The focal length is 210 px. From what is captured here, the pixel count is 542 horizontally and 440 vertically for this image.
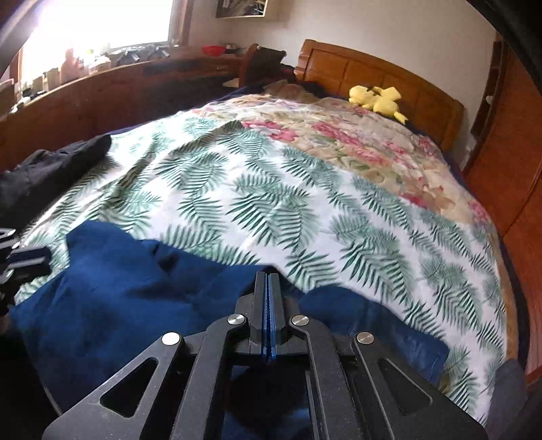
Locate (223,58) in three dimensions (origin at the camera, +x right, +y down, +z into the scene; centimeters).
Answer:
(-33.5, -136.6, 128.2)

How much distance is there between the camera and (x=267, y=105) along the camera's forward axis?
3.084 ft

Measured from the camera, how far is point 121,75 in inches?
28.04

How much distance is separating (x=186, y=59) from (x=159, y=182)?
4.169ft

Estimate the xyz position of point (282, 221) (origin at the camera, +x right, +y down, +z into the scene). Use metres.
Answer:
(0.030, -0.005, 0.354)

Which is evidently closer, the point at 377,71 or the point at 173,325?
the point at 173,325

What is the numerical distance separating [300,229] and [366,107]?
52.72 inches

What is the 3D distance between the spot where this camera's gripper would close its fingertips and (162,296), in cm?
11.0

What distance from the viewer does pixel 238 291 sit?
0.225 meters

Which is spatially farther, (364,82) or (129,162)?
(364,82)

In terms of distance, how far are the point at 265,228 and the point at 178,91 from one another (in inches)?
53.00

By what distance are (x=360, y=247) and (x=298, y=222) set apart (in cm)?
11.8

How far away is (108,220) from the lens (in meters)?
0.274

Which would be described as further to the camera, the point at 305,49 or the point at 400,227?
the point at 305,49

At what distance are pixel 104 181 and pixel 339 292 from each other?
1.546ft

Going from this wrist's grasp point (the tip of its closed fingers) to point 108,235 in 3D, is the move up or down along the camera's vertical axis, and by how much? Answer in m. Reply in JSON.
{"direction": "up", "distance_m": 0.023}

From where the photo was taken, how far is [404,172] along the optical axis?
63.6 cm

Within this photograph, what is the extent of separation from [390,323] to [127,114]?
4.629ft

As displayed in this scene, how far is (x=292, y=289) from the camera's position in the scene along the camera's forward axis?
0.837 ft

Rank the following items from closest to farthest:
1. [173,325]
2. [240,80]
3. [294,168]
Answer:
[173,325] < [294,168] < [240,80]

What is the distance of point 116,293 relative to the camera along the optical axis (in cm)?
14.8

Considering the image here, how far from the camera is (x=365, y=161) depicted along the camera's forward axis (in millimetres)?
628

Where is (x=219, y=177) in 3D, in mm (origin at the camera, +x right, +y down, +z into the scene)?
(-94, -97, 415)

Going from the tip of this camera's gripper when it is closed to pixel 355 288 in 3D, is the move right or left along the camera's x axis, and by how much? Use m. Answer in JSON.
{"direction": "right", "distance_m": 0.131}

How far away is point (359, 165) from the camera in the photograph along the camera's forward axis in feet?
1.923

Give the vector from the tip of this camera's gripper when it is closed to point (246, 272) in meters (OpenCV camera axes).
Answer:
(-0.023, 0.021, 0.116)

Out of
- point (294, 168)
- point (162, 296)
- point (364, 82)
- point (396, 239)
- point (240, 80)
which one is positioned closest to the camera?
point (162, 296)
